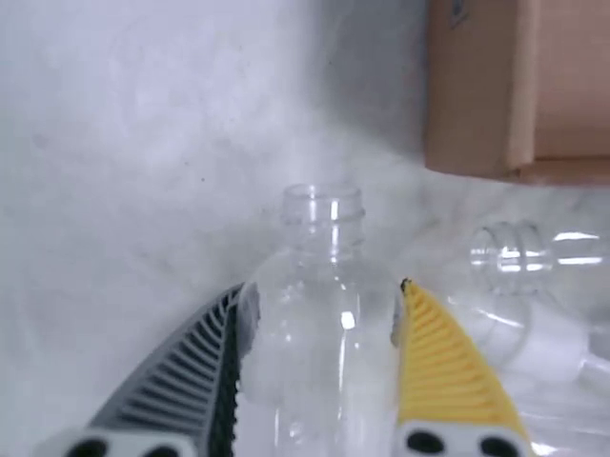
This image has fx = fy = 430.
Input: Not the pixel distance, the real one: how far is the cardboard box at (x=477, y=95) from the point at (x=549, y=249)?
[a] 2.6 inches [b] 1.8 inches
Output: a
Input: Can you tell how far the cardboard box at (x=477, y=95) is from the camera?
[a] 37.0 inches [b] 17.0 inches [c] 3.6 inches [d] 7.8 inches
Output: c
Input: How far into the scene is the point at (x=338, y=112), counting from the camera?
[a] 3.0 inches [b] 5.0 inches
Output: b
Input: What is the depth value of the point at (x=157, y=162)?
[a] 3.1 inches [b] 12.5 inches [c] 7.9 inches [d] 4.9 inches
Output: d
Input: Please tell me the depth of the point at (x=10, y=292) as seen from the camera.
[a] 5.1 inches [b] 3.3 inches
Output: a
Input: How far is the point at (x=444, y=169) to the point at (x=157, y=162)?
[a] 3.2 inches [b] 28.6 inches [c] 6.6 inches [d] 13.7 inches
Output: a
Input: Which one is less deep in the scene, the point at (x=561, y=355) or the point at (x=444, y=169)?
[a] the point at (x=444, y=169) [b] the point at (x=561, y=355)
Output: a
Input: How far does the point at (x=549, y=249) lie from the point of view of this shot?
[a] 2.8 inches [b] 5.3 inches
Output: b
